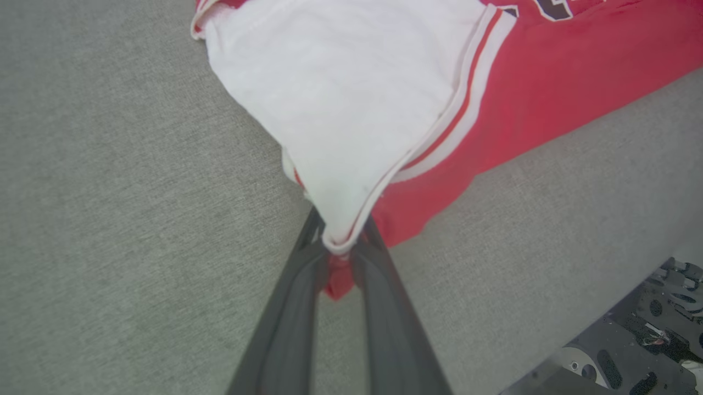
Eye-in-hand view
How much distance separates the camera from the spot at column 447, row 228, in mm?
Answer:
Maybe 158 millimeters.
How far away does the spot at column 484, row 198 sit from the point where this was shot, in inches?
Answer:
It's roughly 6.4 inches from the lens.
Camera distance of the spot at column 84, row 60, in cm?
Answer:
I'd say 15.4 centimeters.
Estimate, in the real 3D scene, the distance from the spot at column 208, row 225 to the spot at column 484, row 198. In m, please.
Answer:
About 0.158 meters.
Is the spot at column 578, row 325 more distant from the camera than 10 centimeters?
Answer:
yes
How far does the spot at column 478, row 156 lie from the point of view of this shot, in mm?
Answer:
Roughly 150 millimeters.
